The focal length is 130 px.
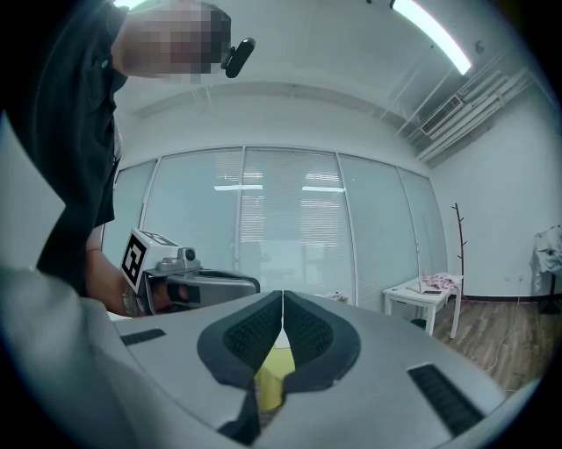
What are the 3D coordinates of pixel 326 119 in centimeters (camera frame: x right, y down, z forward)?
(62.3, -150.4, 156.4)

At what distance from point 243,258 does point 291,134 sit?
148.2 centimetres

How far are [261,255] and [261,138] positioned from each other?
1.290m

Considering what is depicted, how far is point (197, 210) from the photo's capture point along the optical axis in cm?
112.0

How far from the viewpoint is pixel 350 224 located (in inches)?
49.19

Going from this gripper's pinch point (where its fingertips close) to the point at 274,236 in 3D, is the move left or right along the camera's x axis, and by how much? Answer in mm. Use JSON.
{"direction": "left", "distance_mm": 66}

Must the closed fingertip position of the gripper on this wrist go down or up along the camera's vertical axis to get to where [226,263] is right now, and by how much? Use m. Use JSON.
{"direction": "down", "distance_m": 0.280}

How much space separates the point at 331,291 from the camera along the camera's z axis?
1109 mm

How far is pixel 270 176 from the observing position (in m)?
1.280

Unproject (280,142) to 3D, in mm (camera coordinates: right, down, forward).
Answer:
(-25, -937, 1376)

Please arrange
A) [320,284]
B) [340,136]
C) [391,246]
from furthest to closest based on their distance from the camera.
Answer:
1. [340,136]
2. [391,246]
3. [320,284]

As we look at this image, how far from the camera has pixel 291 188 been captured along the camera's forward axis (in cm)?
127.7

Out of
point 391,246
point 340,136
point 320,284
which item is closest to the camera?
point 320,284

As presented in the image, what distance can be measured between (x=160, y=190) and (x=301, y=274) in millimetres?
1689

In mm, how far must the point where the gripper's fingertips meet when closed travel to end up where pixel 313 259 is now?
1119

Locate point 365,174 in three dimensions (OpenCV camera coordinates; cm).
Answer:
(102.1, -61.1, 142.7)

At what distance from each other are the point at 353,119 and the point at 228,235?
8.058ft

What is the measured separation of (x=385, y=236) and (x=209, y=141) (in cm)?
228.9

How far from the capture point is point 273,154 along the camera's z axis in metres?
1.342

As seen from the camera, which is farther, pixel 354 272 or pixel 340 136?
pixel 340 136

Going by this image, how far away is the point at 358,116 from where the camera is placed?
5.585 ft

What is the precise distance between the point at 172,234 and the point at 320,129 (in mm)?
2104

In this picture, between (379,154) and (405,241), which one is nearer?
(405,241)

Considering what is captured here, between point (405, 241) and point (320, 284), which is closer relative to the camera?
point (320, 284)

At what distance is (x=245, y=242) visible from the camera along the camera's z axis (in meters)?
1.122

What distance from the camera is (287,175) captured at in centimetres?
130.2

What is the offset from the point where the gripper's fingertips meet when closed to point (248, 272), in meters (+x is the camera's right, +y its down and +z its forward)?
(-0.280, 0.354, 0.968)
